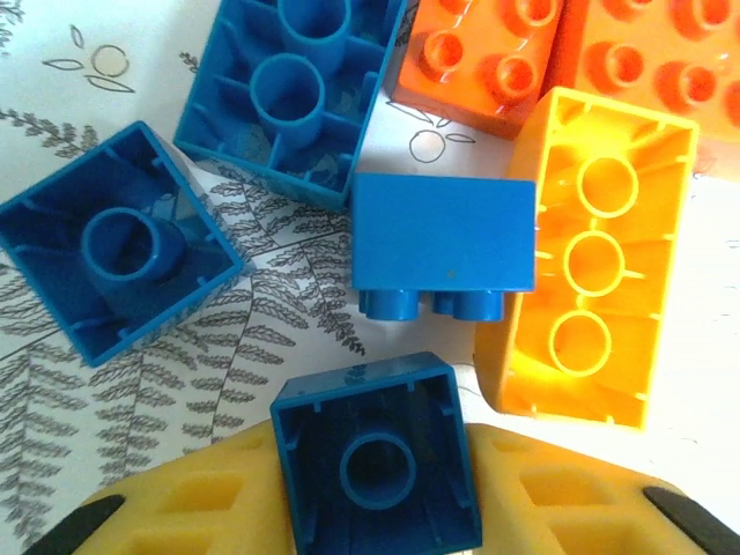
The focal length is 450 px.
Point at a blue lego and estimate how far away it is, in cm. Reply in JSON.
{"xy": [371, 438], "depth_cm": 7.6}
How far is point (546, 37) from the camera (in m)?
0.098
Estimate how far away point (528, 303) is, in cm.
9.6
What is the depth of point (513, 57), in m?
0.095
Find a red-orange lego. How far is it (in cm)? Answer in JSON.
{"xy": [476, 54], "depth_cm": 9.8}
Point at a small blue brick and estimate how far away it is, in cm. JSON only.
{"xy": [283, 91], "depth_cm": 8.7}
